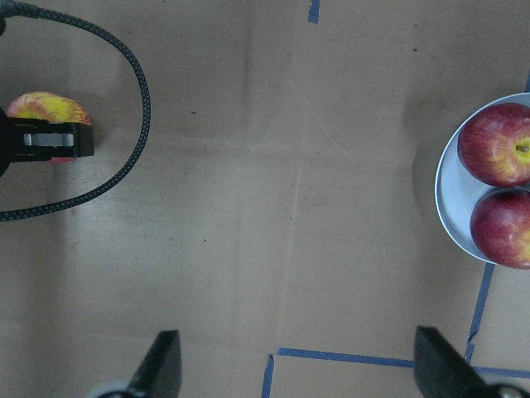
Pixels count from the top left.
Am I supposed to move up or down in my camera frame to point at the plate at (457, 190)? up
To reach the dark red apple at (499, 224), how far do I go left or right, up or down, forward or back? right 0.215 meters / up 0.014 meters / forward 0.216 meters
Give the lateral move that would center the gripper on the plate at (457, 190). right 0.196 meters
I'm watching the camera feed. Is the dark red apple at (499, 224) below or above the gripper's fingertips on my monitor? above
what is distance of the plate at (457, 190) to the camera approx. 0.420 meters
